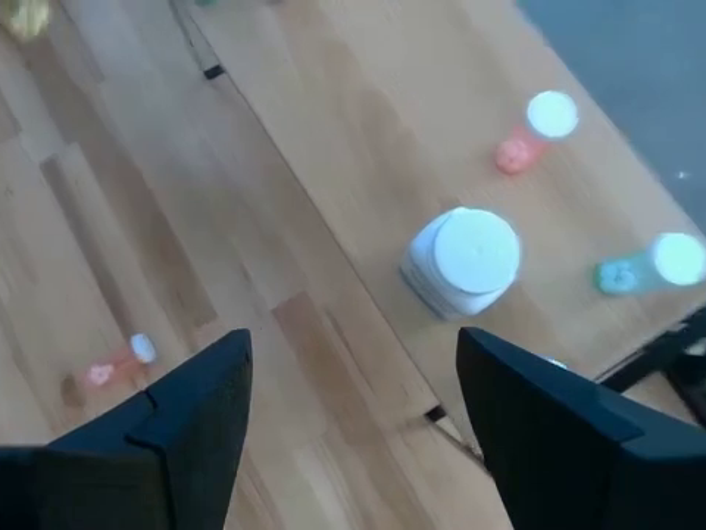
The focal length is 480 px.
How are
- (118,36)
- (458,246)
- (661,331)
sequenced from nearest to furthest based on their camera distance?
(458,246), (661,331), (118,36)

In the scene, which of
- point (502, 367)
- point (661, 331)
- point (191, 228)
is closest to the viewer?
point (502, 367)

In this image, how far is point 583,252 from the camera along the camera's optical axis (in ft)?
1.018

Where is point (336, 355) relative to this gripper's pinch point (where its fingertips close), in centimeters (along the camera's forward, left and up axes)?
(32.9, 1.8, -6.4)

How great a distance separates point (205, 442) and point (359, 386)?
375mm

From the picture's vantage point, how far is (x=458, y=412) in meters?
0.290

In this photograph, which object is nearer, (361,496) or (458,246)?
(458,246)

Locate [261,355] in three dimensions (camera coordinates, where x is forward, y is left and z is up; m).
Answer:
(0.434, 0.085, -0.084)

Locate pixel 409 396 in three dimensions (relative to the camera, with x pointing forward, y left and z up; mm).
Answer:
(436, -51, -119)

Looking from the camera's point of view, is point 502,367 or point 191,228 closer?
point 502,367

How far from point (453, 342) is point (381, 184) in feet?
0.360

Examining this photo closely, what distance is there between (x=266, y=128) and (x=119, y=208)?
0.221 m

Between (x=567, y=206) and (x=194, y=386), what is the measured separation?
0.972 ft

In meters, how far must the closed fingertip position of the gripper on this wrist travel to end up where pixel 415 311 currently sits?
0.193

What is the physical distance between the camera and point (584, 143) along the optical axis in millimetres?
325

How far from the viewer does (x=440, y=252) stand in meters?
0.218

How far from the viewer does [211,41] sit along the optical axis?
32.6 centimetres

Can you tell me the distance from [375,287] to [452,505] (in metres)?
0.241

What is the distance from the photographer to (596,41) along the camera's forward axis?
139.5 cm

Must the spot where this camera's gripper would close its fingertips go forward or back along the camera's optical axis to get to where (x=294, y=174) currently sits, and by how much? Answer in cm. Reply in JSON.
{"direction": "forward", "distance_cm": 20.2}

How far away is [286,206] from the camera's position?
18.17 inches

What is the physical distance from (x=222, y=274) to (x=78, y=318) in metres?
0.143

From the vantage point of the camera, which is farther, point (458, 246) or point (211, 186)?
point (211, 186)

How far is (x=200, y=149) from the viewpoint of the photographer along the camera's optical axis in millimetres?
467

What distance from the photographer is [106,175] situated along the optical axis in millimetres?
456

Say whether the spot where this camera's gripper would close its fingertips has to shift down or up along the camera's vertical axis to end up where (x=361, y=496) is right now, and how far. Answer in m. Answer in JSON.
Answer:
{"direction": "down", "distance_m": 0.185}

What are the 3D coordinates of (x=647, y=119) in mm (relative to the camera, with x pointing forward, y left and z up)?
(1350, -798, 394)
